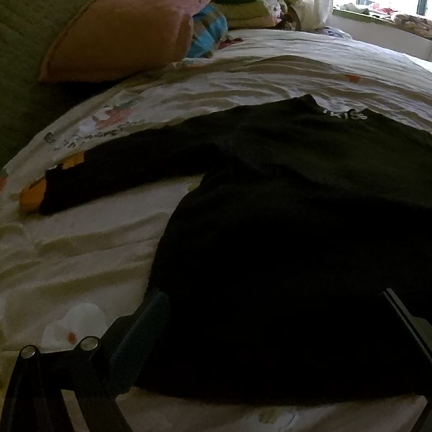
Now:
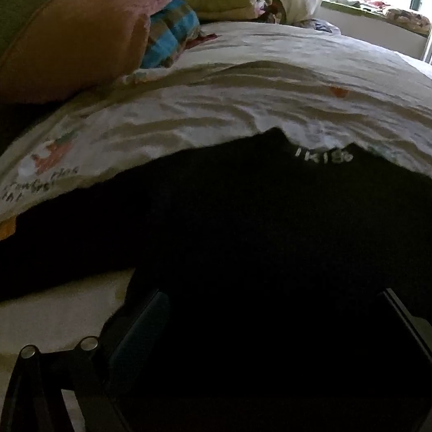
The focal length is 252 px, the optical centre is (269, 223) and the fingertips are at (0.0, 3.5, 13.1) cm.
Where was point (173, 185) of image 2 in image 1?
[234, 125]
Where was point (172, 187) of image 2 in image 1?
[233, 126]
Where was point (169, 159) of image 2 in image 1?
[226, 112]
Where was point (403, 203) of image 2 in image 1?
[409, 145]
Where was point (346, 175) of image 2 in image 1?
[363, 127]
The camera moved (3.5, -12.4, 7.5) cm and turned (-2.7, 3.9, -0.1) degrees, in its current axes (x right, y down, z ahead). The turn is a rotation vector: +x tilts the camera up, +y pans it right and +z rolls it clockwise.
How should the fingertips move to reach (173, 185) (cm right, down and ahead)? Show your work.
Match in image 1: (234, 125)
Lens distortion: too large to triangulate
Estimated depth ~ 28.0 cm
Right of the camera ~ -11.4 cm
Down from the camera ~ -4.5 cm
Offset = (right, down, depth) - fingertips = (-11.4, -4.5, 28.0) - (0.0, 3.5, 13.1) = (-11.4, -8.0, 14.9) cm
Between the fingers? no
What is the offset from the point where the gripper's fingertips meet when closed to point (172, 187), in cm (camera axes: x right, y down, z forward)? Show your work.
Match in image 1: (233, 126)
Lens distortion: too large to triangulate
Estimated depth ~ 27.8 cm
Right of the camera ~ -11.4 cm
Down from the camera ~ -4.2 cm
Offset = (right, down, depth) - fingertips = (-11.4, -4.2, 27.8) - (0.0, 3.5, 13.1) = (-11.4, -7.7, 14.7) cm
Between the fingers? no
